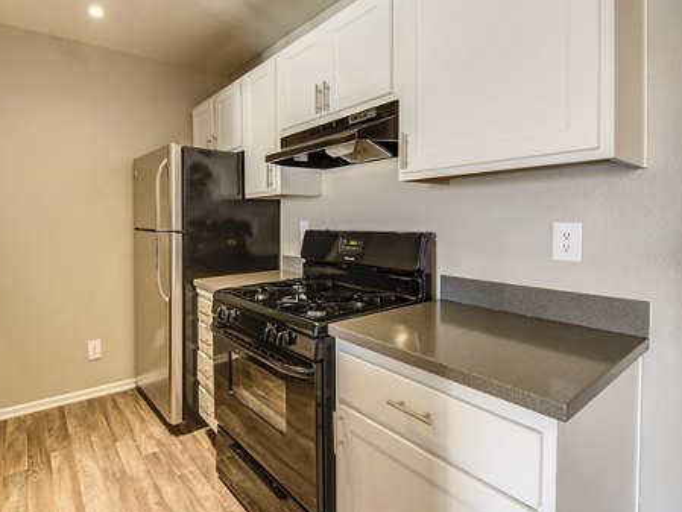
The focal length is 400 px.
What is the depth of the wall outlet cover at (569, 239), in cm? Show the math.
Endpoints: (568, 222), (568, 261)
Physical size ≈ 13.1 cm
Apparent size = 261 − 222 = 39 px
Distance from the camera = focal length × physical size / apparent size = 400 × 13.1 / 39 = 134.4 cm
